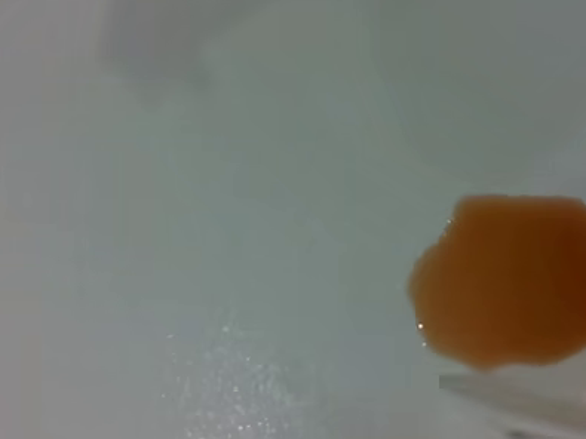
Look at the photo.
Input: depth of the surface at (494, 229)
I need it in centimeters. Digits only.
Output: 24.4
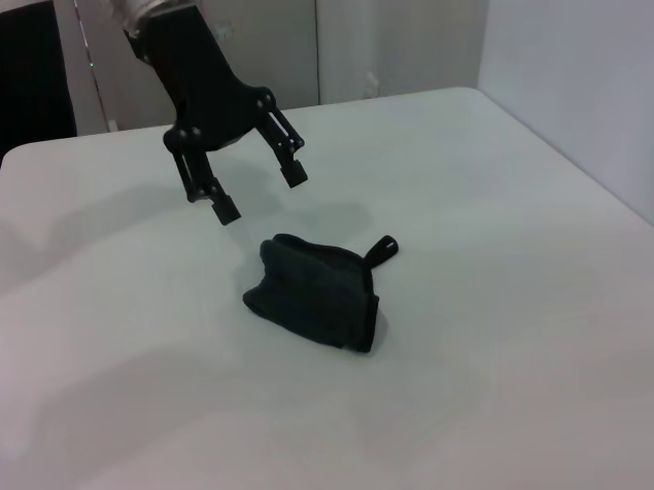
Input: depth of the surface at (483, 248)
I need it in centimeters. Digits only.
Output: 55.8
